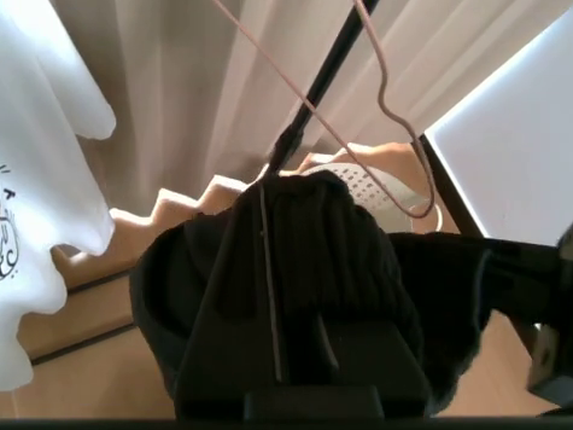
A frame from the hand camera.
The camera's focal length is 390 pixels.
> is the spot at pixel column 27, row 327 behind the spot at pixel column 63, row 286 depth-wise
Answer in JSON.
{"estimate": true}
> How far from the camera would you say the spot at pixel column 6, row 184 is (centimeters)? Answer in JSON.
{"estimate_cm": 52.8}
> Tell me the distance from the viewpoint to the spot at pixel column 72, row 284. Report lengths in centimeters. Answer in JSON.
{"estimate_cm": 115.8}
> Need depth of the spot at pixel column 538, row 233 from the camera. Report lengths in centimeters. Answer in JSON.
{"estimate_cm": 141.8}
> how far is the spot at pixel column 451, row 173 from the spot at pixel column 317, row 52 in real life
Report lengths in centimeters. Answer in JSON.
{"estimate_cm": 102.8}
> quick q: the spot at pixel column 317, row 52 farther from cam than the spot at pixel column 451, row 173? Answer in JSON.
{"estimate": false}
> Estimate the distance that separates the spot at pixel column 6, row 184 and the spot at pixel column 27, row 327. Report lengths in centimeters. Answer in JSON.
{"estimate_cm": 75.7}
